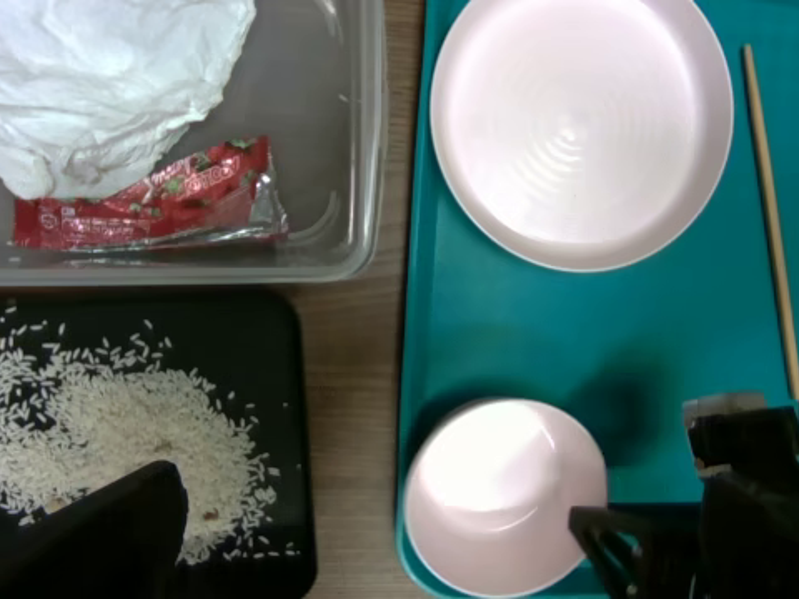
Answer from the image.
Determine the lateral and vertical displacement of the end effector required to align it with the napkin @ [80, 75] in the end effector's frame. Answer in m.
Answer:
Move the gripper 0.191 m left and 0.055 m up.
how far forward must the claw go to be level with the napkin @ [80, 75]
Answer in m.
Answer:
0.232 m.
